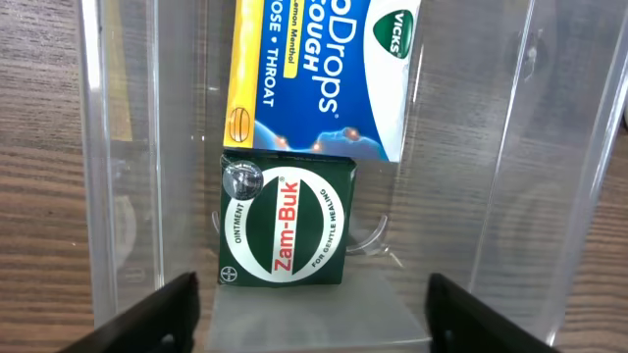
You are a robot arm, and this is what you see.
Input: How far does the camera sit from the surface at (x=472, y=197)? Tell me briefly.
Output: 7.9 in or so.
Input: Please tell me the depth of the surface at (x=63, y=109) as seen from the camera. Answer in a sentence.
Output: It's roughly 5.8 in from the lens.
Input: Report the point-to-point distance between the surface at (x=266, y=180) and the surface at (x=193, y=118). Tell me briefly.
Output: Best guess: 2.1 in.
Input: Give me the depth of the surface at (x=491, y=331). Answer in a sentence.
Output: I'd say 2.4 in.
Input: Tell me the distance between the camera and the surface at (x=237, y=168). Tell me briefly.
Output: Maybe 5.5 in.
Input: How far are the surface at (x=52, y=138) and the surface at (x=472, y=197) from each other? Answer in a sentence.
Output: I get 9.1 in.
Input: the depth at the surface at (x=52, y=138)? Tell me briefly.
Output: 5.9 in.
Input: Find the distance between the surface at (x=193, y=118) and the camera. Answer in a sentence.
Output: Its depth is about 6.3 in.
